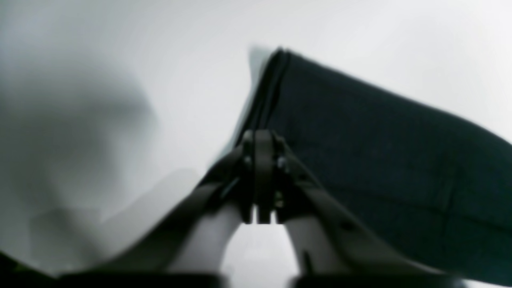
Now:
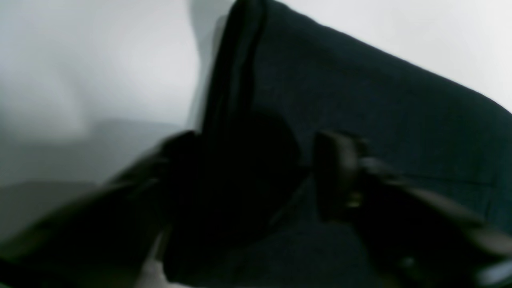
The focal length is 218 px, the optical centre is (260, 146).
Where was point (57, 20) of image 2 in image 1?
[175, 67]
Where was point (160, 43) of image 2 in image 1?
[223, 78]
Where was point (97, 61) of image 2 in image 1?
[192, 87]
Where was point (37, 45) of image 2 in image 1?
[165, 79]
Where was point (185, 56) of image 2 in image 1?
[236, 85]
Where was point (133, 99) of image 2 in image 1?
[208, 106]
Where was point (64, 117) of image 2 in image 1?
[174, 114]
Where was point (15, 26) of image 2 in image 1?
[156, 69]
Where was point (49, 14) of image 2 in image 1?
[171, 64]
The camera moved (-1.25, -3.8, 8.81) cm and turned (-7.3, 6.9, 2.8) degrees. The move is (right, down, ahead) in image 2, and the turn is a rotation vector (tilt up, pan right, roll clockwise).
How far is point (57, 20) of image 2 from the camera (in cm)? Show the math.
In image 1: (175, 67)
Lens distortion: small
With the camera's turn undone = (175, 67) rotated by (7.3, -6.9, -2.8) degrees = (132, 33)
Shift in x = 132 - 57 = 75 px
Pixels from centre = 132 - 260 = -128 px
Depth = (focal length * move right - pixels from centre * move ahead) / shift = (218 * (-1.25) - (-128) * 8.81) / 75 = (-272.5 - (-1127.68)) / 75 = 855.18 / 75 = 11.4 cm
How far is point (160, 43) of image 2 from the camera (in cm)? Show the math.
In image 1: (223, 78)
Lens distortion: small
With the camera's turn undone = (223, 78) rotated by (7.3, -6.9, -2.8) degrees = (188, 46)
Shift in x = 188 - 160 = 28 px
Pixels from centre = 188 - 260 = -72 px
Depth = (focal length * move right - pixels from centre * move ahead) / shift = (218 * (-1.25) - (-72) * 8.81) / 28 = (-272.5 - (-634.32)) / 28 = 361.82 / 28 = 12.9 cm
